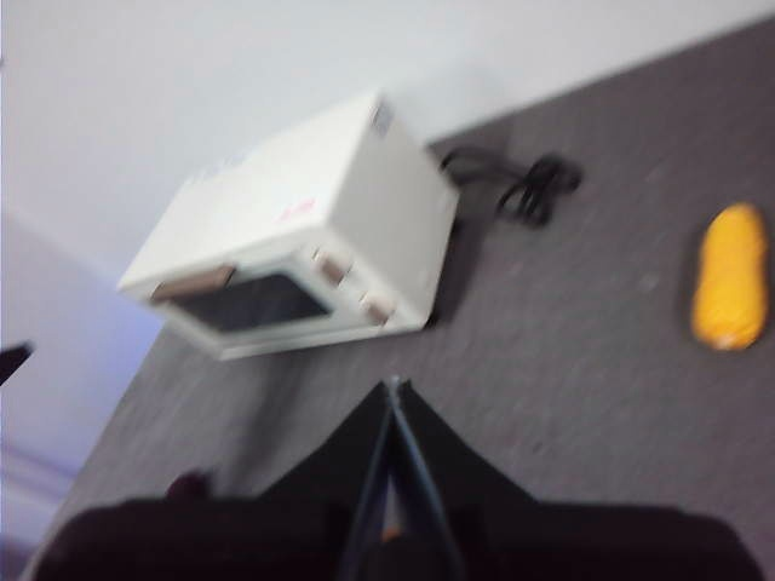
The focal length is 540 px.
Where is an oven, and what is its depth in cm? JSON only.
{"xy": [304, 230], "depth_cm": 49.0}
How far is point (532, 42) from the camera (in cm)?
70.8
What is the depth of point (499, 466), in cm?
47.0
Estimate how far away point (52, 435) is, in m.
1.379
